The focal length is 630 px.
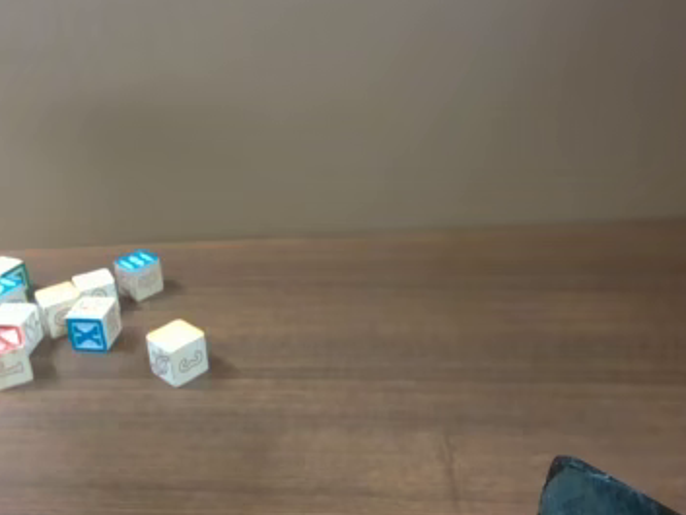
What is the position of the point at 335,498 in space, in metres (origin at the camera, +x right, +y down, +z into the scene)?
(-0.005, 0.123, 0.327)

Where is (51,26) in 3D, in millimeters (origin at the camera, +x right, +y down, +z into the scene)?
(-259, -207, 525)

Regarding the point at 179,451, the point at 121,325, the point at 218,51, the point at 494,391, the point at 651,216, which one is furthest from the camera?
the point at 651,216

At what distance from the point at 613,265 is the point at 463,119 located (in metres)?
0.175

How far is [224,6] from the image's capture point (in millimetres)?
531

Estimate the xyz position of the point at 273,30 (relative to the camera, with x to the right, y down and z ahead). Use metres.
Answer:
(-0.062, -0.197, 0.543)

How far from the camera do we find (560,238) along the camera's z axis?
61.4 centimetres

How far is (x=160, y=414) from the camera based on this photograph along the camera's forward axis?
381 millimetres

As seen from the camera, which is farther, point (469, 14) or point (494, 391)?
point (469, 14)

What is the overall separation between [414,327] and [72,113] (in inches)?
14.49

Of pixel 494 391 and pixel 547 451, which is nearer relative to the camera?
pixel 547 451

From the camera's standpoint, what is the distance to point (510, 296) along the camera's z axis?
51.6cm

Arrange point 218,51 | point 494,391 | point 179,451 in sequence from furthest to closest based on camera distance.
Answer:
point 218,51 > point 494,391 > point 179,451

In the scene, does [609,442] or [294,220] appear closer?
[609,442]

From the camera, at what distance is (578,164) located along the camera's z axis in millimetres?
618

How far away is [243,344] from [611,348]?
9.70 inches

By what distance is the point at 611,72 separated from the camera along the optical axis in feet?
1.908

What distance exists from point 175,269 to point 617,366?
356 mm

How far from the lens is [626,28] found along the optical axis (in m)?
0.564

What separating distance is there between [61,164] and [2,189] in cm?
7.2

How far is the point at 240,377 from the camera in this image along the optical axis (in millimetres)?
418

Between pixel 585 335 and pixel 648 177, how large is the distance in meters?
0.235

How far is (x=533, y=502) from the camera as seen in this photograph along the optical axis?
1.082ft
